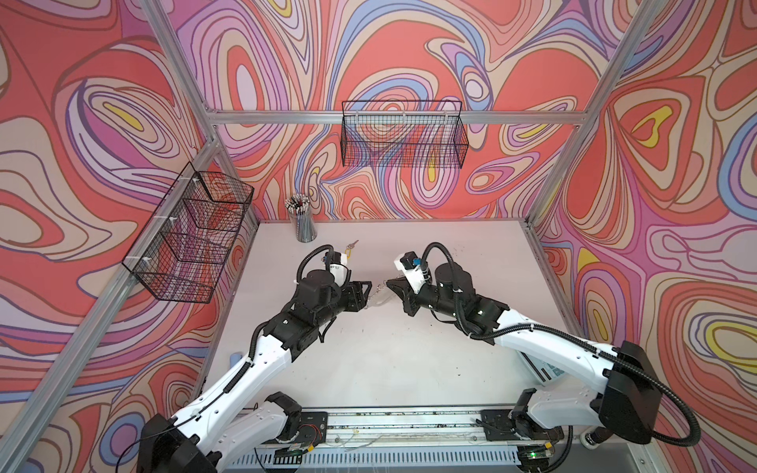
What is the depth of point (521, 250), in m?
1.149
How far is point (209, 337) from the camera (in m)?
0.948
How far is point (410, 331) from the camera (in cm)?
92.4
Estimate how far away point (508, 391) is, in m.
0.822
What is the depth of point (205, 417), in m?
0.414
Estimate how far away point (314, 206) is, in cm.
122.4
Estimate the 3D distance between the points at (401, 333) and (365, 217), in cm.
55.3
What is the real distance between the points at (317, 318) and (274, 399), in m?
0.236
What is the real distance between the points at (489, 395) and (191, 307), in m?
0.908
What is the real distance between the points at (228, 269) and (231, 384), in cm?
71.5
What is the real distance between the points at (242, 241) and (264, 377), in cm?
82.3
